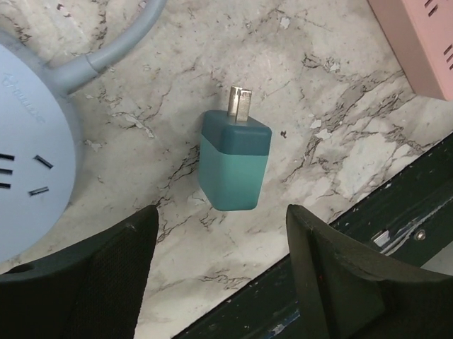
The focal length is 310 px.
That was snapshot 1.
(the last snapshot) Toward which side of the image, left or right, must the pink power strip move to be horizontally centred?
Left.
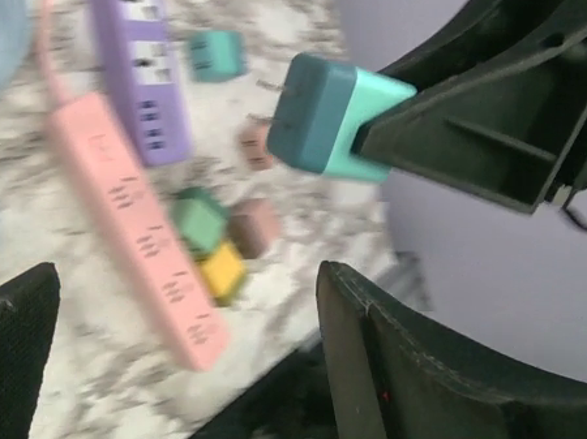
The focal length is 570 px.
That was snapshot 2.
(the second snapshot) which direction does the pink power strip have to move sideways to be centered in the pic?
Right.
